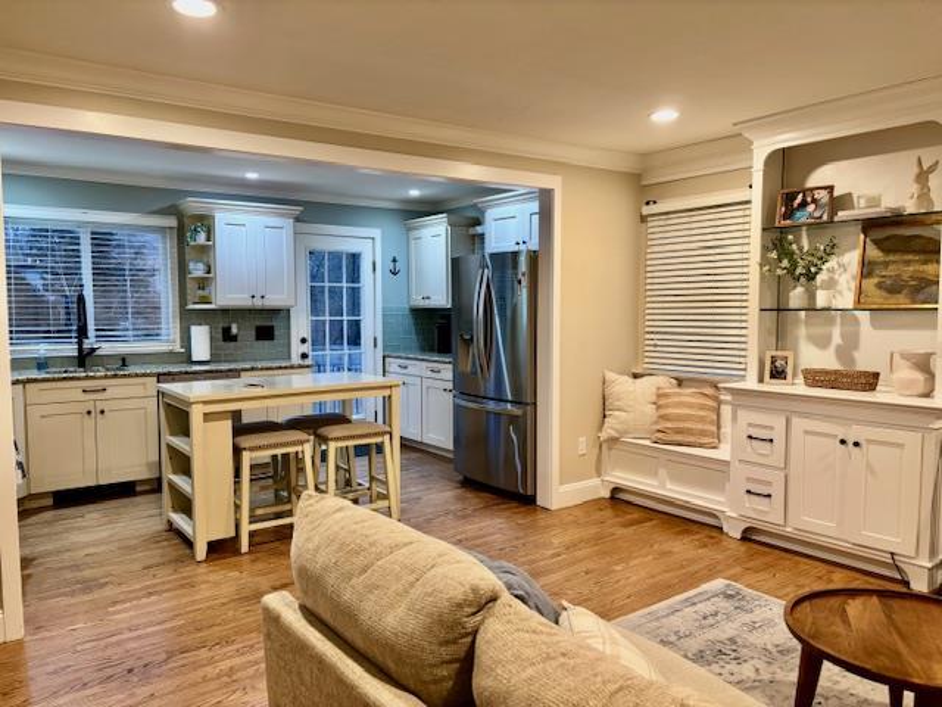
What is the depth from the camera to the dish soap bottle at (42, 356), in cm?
518.4
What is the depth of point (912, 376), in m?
3.434
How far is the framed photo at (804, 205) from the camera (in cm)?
391.6
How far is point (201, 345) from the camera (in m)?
5.730
